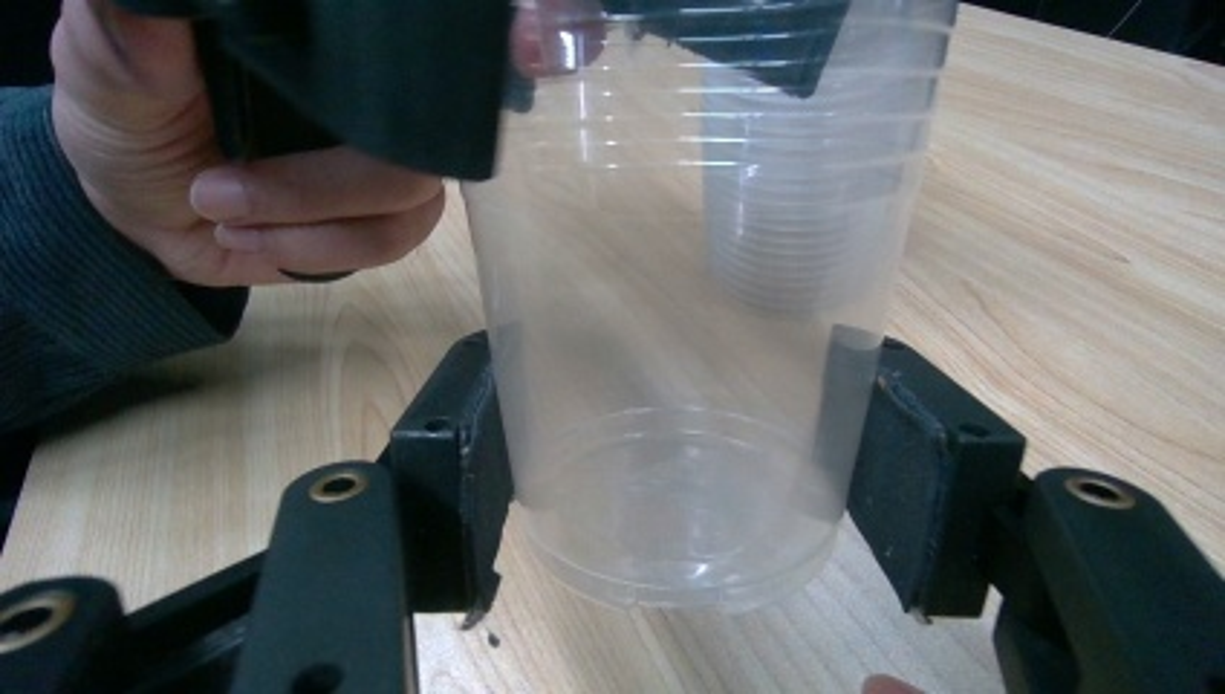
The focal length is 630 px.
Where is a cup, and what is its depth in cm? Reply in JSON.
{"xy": [691, 209], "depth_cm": 6.3}
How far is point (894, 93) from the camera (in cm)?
6.1
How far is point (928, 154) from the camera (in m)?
0.317
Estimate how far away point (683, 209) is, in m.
0.063
